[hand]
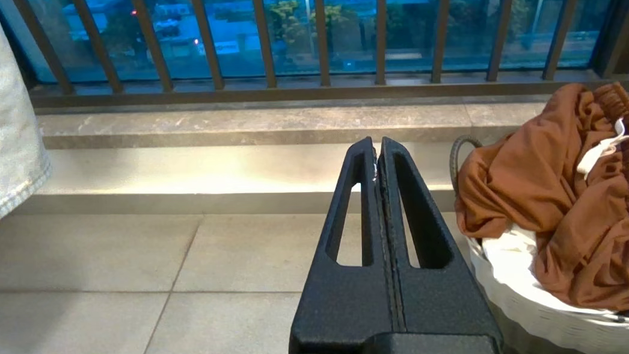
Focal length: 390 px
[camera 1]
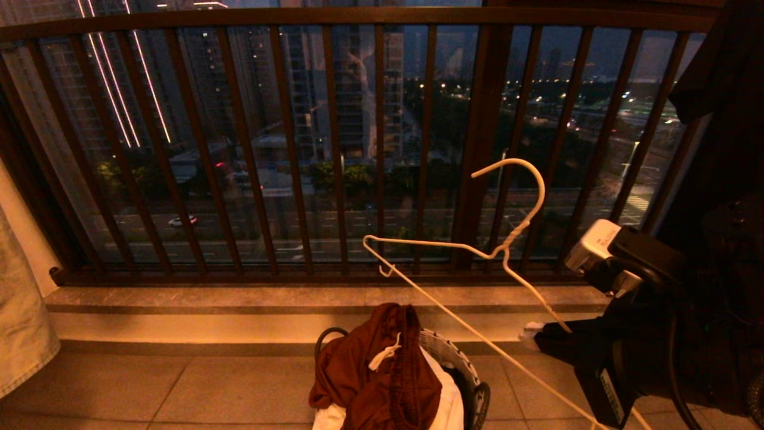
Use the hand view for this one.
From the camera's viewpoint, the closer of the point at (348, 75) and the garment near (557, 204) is the garment near (557, 204).
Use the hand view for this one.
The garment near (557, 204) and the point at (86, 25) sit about 969mm from each other.
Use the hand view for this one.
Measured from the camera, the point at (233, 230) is 1035mm away.
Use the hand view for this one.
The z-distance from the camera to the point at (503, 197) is 515mm.
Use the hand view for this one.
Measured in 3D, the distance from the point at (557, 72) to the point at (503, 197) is 562mm.
